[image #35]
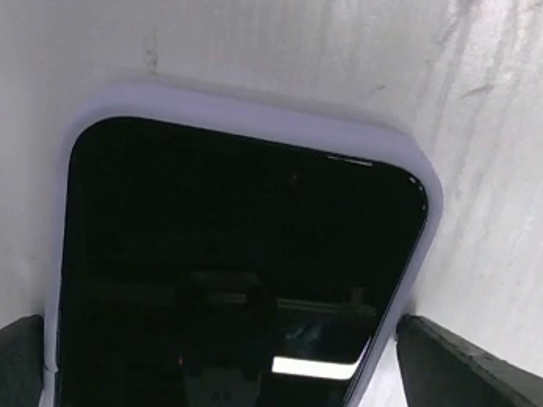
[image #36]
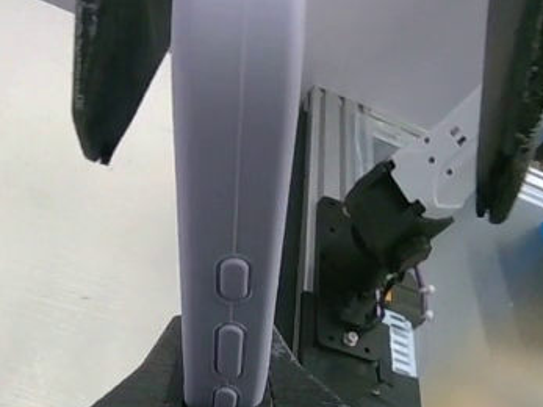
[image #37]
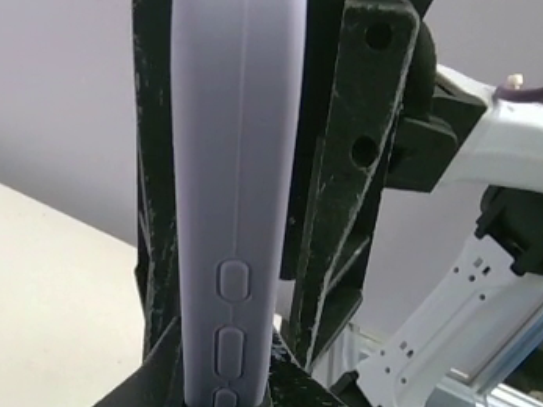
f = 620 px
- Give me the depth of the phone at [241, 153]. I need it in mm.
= 65
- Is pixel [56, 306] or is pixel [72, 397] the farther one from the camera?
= pixel [56, 306]
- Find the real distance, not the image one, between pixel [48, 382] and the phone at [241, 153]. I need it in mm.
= 627
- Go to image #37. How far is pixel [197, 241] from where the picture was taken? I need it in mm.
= 73
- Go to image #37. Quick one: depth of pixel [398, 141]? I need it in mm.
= 301
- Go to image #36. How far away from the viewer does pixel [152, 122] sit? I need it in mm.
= 684
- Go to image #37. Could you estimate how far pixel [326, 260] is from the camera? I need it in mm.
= 176
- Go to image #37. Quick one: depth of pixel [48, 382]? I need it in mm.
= 615
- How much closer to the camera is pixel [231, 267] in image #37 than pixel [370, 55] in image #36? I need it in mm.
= 757
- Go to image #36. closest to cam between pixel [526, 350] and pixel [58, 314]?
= pixel [58, 314]
